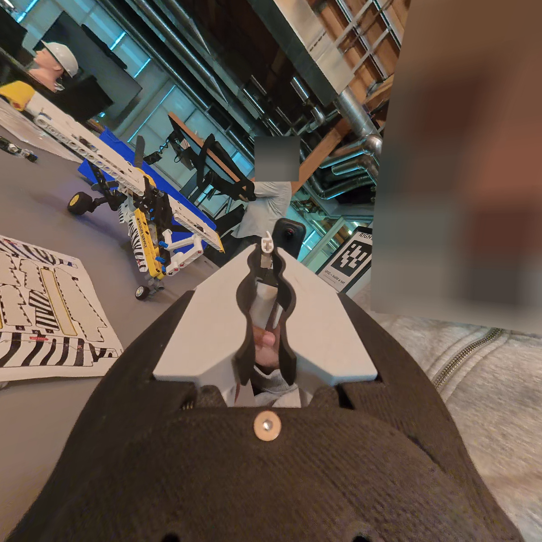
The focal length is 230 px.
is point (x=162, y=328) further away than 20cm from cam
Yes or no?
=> no
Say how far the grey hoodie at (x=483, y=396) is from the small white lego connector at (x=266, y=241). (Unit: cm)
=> 20.8cm
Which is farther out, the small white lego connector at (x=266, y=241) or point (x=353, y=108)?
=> point (x=353, y=108)
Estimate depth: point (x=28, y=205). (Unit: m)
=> 0.240m
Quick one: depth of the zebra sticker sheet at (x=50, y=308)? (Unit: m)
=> 0.152m
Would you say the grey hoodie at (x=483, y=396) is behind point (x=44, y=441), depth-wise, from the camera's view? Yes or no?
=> yes
